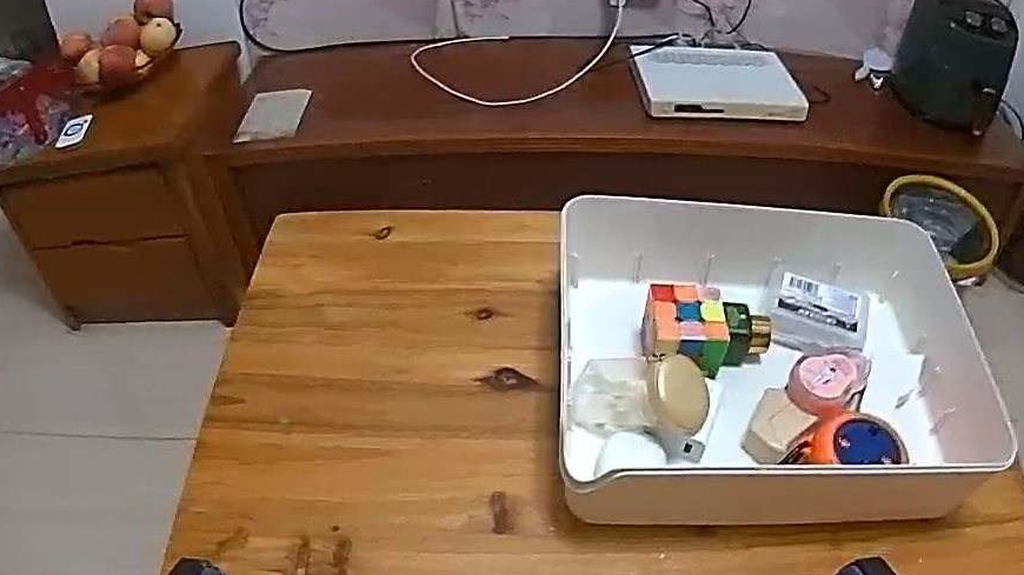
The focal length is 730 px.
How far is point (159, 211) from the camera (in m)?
1.188
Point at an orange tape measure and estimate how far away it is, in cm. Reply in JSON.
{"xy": [864, 442], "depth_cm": 46.4}
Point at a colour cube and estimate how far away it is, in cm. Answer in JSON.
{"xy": [684, 328], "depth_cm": 50.2}
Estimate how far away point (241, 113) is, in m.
1.318
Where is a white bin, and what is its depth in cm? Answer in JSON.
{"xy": [982, 387], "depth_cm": 44.4}
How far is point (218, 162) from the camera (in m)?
1.242
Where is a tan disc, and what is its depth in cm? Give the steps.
Pixel: (678, 389)
Endpoints: (677, 354), (677, 433)
Size in pixels = 433 - 354 = 79 px
Physical size ~ 5.3 cm
Distance = focal length * physical size / size in pixels = 730 * 5.3 / 79 = 49.0 cm
